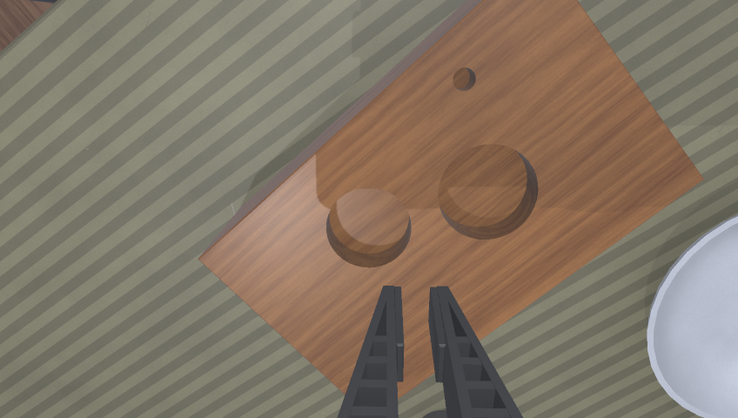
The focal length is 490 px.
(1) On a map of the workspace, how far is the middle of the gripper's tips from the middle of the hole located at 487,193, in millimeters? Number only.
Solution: 32
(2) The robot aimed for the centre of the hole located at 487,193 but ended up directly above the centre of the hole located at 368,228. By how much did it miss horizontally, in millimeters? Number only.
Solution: 44
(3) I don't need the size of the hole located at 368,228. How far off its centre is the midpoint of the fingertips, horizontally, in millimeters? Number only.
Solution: 13
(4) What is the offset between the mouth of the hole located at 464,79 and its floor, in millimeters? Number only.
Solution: 11
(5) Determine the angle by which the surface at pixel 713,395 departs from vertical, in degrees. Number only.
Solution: 40
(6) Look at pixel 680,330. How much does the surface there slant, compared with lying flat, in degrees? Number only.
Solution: 18
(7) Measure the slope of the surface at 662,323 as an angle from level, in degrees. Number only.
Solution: 38
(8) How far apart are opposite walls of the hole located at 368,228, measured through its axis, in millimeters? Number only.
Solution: 31
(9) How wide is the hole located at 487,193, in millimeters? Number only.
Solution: 35
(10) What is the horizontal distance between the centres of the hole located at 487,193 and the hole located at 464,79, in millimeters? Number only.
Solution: 40
